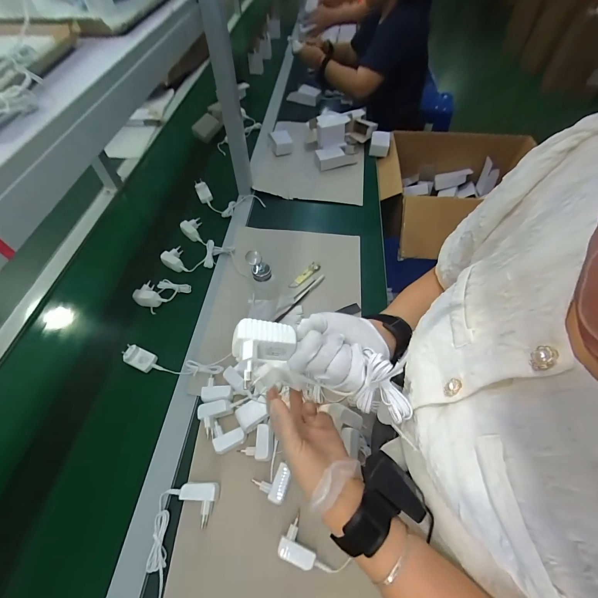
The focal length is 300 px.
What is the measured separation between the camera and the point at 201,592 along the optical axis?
454 millimetres

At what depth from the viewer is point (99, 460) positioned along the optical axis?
543mm

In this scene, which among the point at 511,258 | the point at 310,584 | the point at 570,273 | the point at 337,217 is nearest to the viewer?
the point at 570,273

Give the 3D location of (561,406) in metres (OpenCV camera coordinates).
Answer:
(0.159, 0.066, 0.180)

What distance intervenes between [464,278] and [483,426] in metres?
0.137

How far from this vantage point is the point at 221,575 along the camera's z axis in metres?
0.474

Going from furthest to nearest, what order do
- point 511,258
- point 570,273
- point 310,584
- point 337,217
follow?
point 337,217 > point 310,584 > point 511,258 > point 570,273

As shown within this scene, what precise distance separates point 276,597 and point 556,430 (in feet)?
1.663

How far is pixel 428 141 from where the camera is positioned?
120.0 centimetres

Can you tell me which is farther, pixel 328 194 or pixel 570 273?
pixel 328 194

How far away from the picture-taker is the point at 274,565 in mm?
486

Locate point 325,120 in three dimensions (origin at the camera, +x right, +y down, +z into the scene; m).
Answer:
(0.095, -0.640, 1.063)

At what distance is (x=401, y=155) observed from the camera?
3.969 ft

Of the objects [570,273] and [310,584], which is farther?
[310,584]

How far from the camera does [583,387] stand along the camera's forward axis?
6.84 inches

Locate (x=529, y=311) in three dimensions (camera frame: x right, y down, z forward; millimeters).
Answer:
(167, 9, 214)

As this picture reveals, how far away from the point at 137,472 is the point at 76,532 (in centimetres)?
10.9

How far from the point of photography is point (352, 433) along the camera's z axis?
507 mm

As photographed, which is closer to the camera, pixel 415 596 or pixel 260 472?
pixel 415 596

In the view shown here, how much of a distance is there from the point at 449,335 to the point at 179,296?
2.130 feet

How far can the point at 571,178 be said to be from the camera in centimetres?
23.2

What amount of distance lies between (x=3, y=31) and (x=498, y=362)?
70.4 centimetres

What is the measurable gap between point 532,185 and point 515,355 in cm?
14.9
